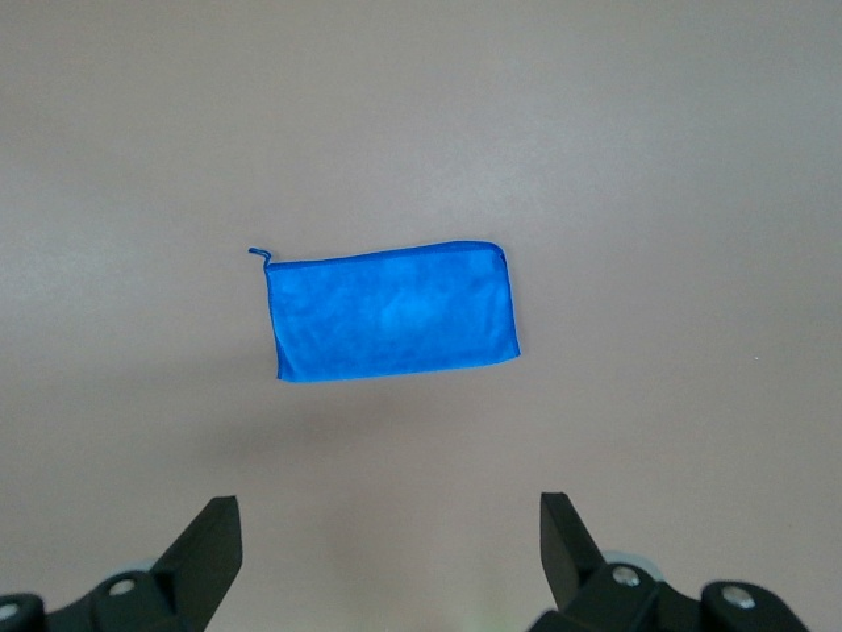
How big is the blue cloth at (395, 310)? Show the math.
True span ≈ 29.5 cm
Edge pixels: (271, 315), (512, 306)
Span in the image = √((512 − 271)² + (315 − 306)²) = 241 px
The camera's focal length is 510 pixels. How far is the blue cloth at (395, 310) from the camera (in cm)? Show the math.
Distance = focal length × true span ÷ span in the image = 510 × 29.5 ÷ 241 = 62.4 cm
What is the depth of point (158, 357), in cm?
63.6
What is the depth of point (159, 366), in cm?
63.8
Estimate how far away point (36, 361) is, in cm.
63.3
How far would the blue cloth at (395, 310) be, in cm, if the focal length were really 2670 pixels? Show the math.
Distance = focal length × true span ÷ span in the image = 2670 × 29.5 ÷ 241 = 326.8 cm
